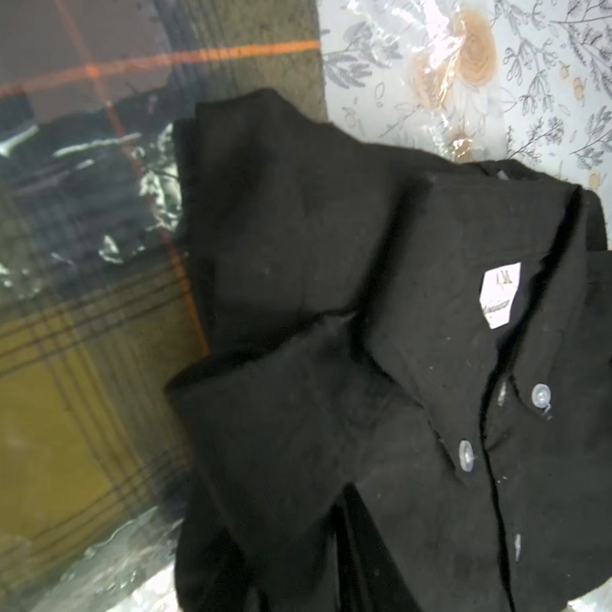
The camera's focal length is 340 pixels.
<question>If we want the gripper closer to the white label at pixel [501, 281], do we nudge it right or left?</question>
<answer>right</answer>
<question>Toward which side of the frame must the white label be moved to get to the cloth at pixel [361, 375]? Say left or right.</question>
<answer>left</answer>
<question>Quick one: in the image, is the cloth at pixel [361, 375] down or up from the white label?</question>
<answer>down</answer>
